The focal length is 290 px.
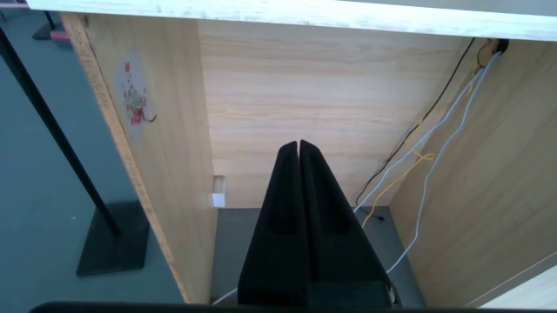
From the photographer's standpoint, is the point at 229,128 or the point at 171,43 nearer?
the point at 171,43

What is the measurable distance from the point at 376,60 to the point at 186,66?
1.579 feet

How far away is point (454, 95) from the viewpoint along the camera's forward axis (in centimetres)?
82.3

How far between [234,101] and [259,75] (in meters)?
0.103

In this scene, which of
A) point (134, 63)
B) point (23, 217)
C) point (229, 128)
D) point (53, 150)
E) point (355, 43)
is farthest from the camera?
point (53, 150)

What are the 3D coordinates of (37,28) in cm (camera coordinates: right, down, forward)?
(-133.8, -77.8, 166.4)

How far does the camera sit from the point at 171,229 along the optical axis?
46.4cm

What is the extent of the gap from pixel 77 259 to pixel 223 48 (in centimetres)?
78.3

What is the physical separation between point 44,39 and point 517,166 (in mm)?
2139

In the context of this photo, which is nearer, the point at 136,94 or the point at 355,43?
the point at 136,94

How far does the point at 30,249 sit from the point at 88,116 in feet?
1.891

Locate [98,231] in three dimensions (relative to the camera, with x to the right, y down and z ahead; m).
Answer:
(-0.582, 0.217, 0.969)

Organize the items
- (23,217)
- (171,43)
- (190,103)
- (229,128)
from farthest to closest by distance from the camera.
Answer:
1. (23,217)
2. (229,128)
3. (190,103)
4. (171,43)

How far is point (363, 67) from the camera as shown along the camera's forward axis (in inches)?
30.06

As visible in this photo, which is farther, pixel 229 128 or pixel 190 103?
pixel 229 128

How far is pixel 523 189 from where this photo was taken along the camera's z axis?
2.160 feet

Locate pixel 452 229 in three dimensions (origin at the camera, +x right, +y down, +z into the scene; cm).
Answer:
(51.5, 18.5, 85.9)

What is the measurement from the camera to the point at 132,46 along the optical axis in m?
0.301

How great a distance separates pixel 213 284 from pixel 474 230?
2.579 feet

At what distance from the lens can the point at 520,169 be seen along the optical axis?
66.5cm

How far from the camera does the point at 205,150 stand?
80.4cm

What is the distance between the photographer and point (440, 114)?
0.875 metres

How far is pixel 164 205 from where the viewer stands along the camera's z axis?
1.400 feet
